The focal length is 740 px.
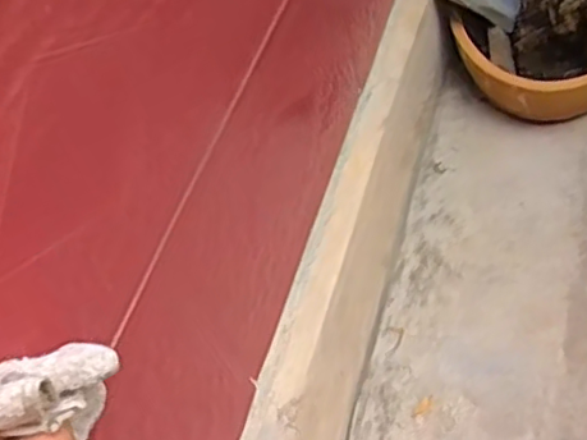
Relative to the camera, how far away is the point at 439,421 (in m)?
0.738

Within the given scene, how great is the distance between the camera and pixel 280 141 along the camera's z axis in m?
0.689

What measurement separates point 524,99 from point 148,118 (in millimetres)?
605

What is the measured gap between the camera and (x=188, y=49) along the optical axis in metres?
0.551

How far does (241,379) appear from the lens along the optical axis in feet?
2.056

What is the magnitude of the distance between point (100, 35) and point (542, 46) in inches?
28.21

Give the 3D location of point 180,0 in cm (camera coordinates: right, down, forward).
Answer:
(-6.8, -14.5, 54.0)

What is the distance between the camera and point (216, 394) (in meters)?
0.580

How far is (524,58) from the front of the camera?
1.011 metres

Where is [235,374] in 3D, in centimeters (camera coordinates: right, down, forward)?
(-4.2, 12.6, 61.4)

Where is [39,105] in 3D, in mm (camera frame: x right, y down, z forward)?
(-121, -55, 418)

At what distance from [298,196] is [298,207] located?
0.011 metres

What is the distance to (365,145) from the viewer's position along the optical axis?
2.752 feet

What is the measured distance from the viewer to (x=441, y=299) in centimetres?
85.6

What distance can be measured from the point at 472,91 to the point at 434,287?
13.93 inches

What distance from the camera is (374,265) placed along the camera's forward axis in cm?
82.2

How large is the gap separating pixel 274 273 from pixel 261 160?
0.321ft
